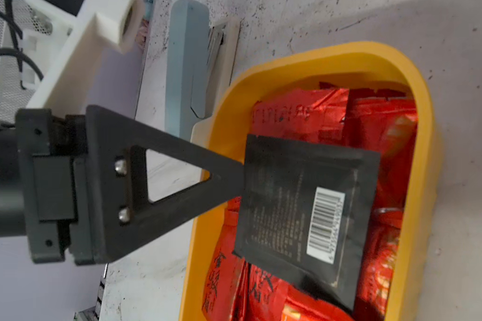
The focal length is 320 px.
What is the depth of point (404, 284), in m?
0.140
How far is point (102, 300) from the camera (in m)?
0.559
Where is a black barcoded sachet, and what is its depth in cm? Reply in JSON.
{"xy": [307, 197], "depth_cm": 17.4}
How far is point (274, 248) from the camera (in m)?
0.195
